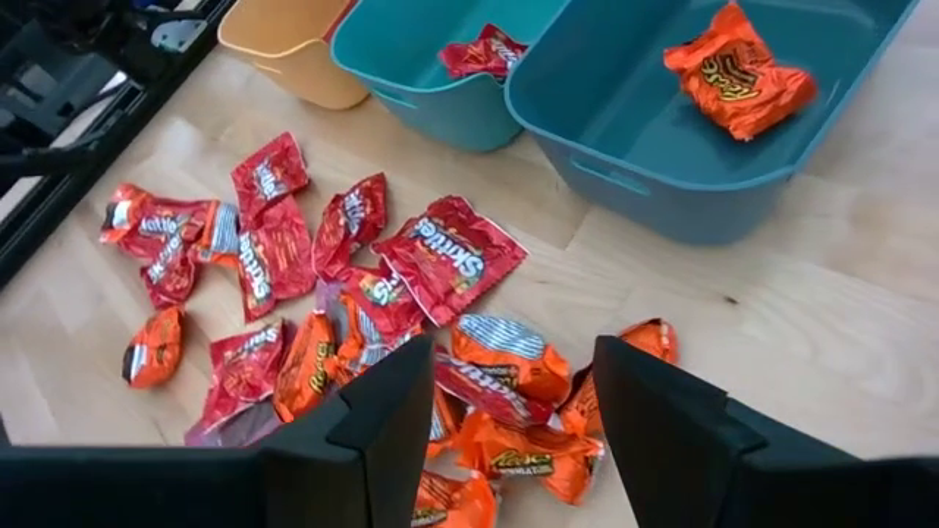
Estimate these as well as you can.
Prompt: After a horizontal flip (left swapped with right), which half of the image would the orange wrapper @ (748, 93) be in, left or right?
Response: Left.

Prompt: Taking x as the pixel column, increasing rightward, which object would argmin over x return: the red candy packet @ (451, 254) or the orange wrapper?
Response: The red candy packet.

